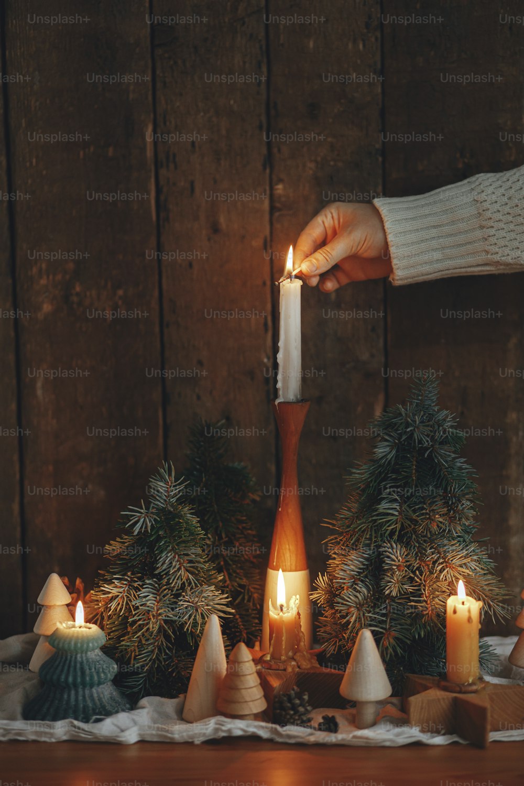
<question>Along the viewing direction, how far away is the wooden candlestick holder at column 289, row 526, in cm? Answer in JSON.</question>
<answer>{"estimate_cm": 100.0}</answer>
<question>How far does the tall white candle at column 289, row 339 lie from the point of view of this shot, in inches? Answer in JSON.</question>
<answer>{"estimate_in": 38.7}</answer>
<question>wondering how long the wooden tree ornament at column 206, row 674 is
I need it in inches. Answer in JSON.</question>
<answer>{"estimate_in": 3.5}</answer>
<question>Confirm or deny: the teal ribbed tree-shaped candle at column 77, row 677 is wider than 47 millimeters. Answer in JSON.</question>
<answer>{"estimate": true}</answer>
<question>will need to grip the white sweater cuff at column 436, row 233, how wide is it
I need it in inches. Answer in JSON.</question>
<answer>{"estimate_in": 3.2}</answer>
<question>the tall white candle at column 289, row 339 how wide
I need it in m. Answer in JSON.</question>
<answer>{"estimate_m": 0.018}</answer>
